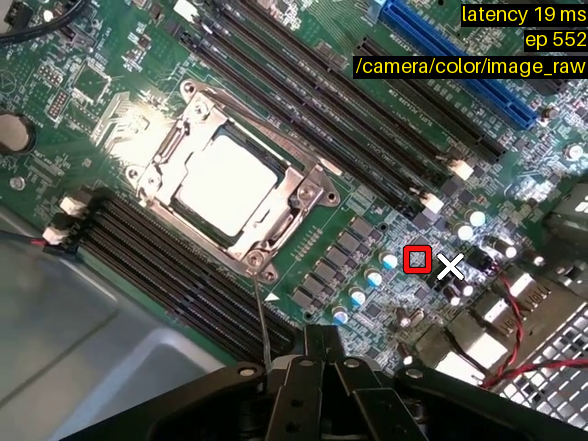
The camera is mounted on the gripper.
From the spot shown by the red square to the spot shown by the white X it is 18mm.
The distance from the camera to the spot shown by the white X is 194mm.
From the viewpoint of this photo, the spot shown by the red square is 196mm away.
